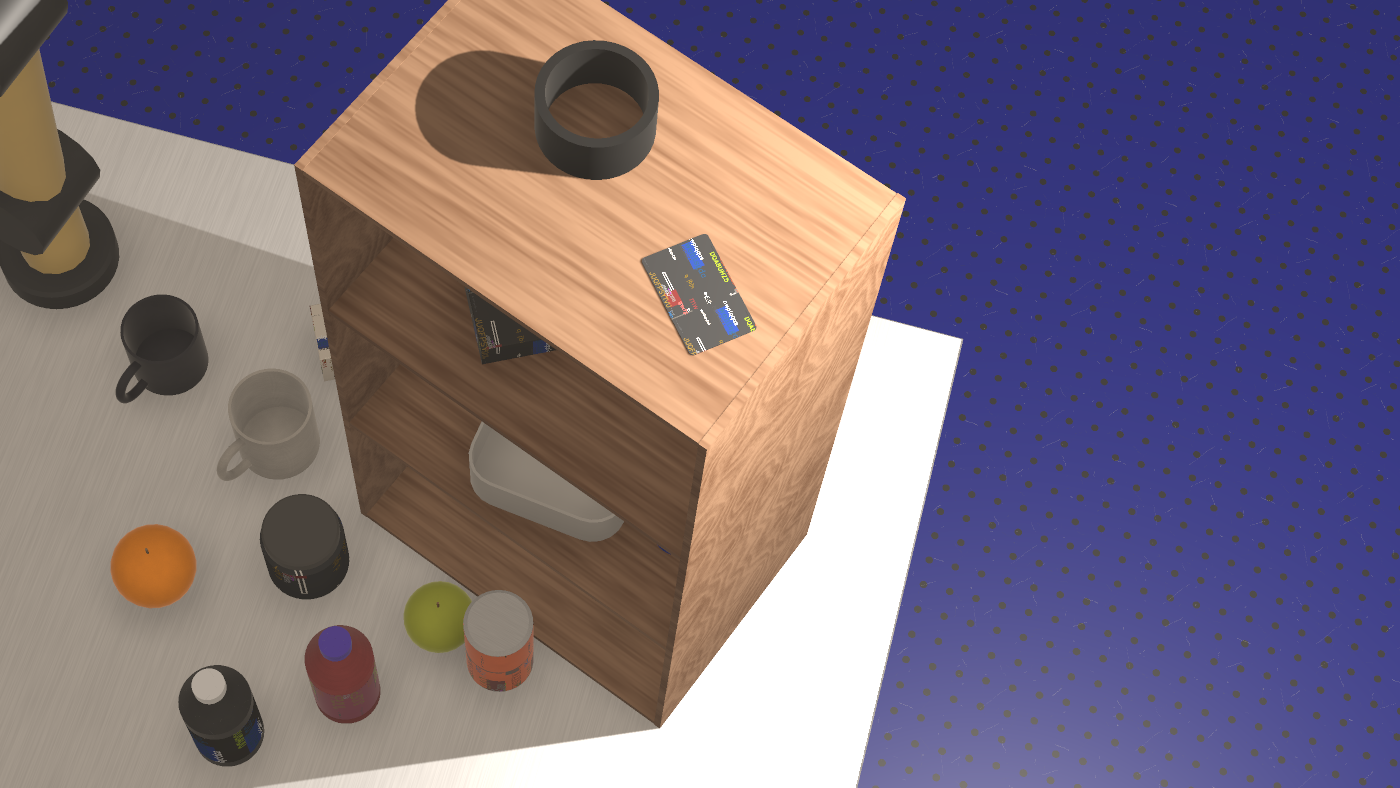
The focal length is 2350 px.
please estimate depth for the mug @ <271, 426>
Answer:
2.41 m
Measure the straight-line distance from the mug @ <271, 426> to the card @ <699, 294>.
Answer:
0.83 m
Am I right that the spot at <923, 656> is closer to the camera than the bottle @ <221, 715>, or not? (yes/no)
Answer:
no
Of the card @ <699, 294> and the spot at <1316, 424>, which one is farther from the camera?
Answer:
the spot at <1316, 424>
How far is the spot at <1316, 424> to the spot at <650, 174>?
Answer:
1.79 m
